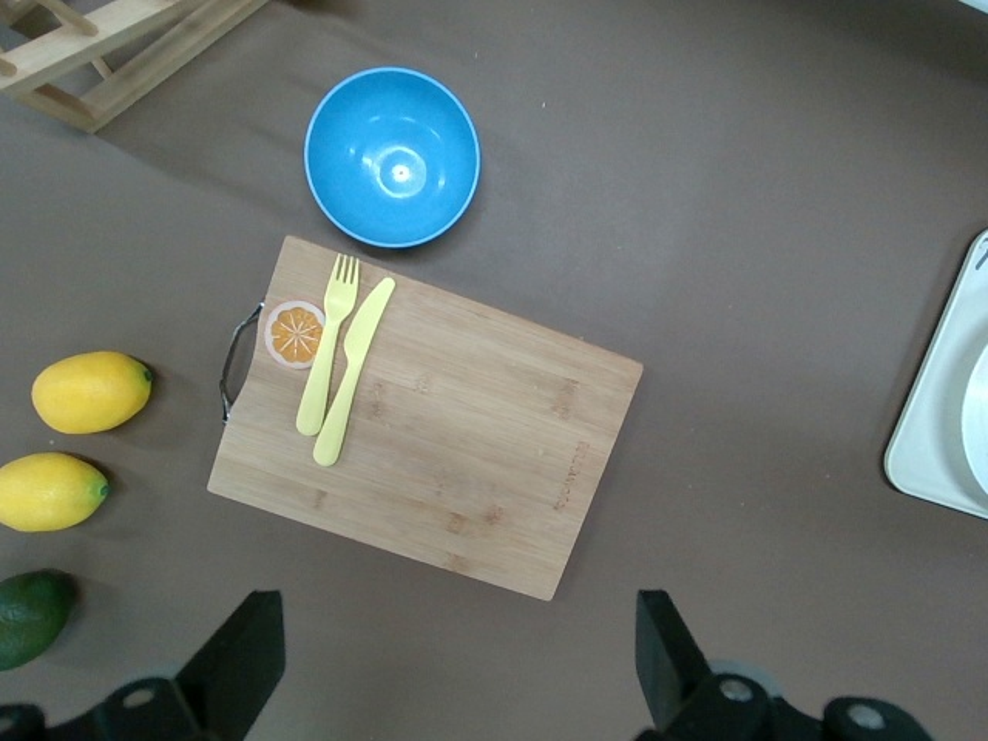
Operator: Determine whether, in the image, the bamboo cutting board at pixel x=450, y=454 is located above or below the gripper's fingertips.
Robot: above
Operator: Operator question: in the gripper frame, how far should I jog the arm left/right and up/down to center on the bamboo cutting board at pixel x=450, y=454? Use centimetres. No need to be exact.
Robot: left: 3 cm, down: 4 cm
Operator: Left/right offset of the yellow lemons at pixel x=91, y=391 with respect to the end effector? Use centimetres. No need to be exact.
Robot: left: 32 cm
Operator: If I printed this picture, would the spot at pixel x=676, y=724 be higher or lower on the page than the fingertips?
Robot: lower
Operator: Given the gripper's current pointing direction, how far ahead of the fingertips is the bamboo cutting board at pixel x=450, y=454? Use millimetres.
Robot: approx. 369 mm
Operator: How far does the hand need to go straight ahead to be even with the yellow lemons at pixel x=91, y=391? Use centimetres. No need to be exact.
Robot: approx. 31 cm
